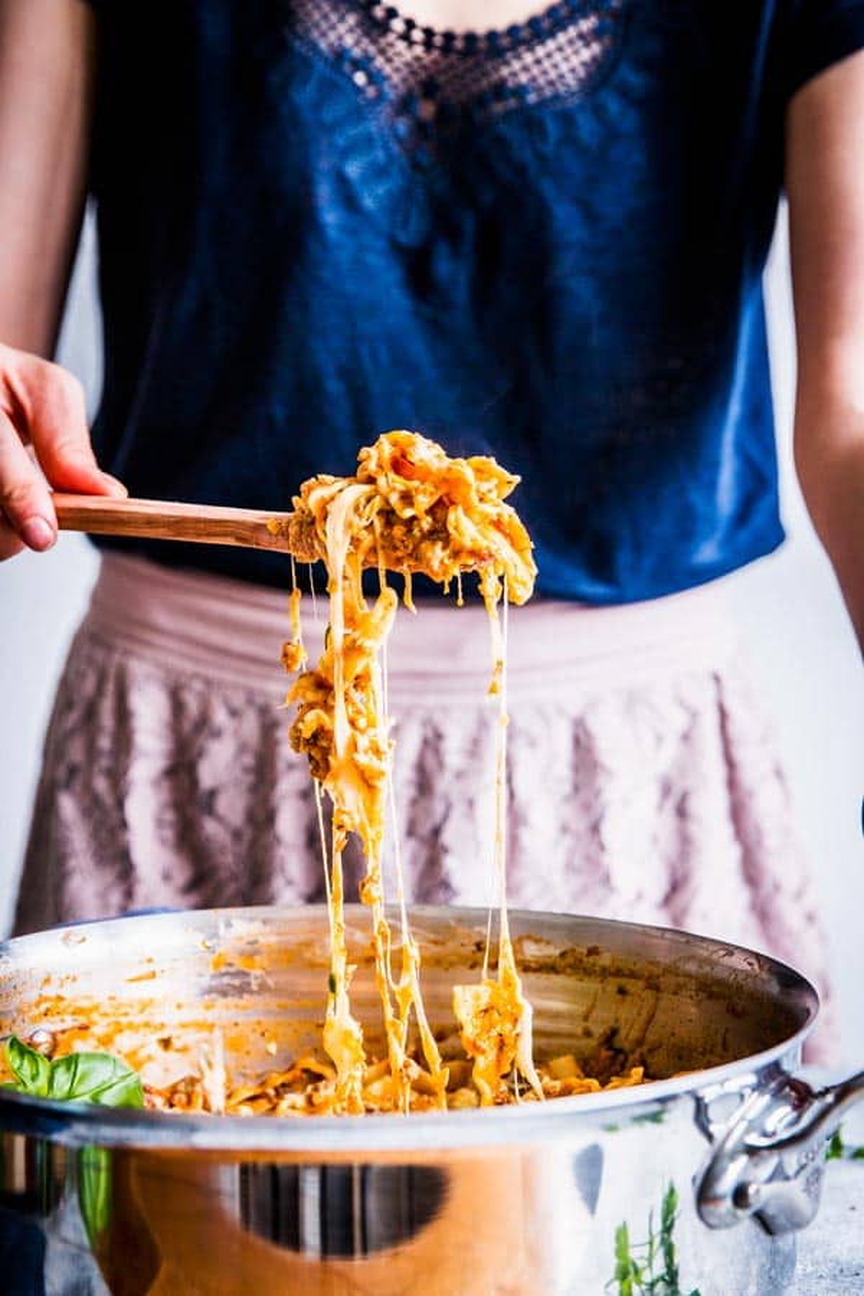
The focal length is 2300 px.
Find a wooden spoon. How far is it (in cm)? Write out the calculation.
Location: (167, 520)
Endpoints: (55, 506), (282, 534)
Size in pixels = sqrt((282 - 55)**2 + (534 - 506)**2) = 229 px
Real size ~ 8.2 cm
Depth = focal length * real size / size in pixels = 2300 * 8.2 / 229 = 82.4 cm
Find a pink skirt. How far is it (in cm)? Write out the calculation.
Location: (581, 762)
Endpoints: (51, 739), (782, 791)
Size in pixels = sqrt((782 - 51)**2 + (791 - 739)**2) = 733 px
Real size ~ 34.2 cm
Depth = focal length * real size / size in pixels = 2300 * 34.2 / 733 = 107.3 cm
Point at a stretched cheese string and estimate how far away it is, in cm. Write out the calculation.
Location: (362, 743)
Endpoints: (396, 432), (408, 1106)
Size in pixels = sqrt((408 - 396)**2 + (1106 - 432)**2) = 674 px
Real size ~ 24.2 cm
Depth = focal length * real size / size in pixels = 2300 * 24.2 / 674 = 82.6 cm
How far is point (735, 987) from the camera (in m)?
0.767
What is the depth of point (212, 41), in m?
1.037
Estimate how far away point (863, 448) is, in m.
0.922
